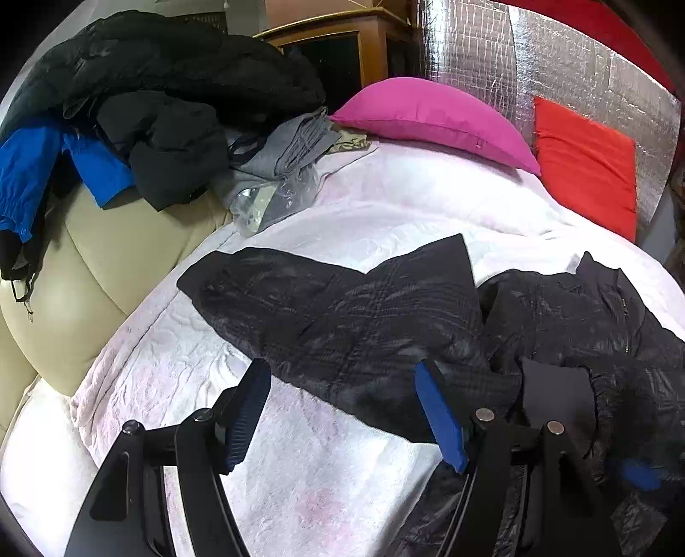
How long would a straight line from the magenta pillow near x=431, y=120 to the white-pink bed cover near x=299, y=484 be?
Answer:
~52.9 centimeters.
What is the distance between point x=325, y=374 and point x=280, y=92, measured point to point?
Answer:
~47.5 centimeters.
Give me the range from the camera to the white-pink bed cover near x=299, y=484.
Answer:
~16.8 centimeters.
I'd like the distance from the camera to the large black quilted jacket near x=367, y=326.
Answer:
~19.3 centimeters.
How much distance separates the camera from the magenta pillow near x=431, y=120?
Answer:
~36.3 centimeters.
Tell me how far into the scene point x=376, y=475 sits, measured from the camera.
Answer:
~16.3 centimeters.
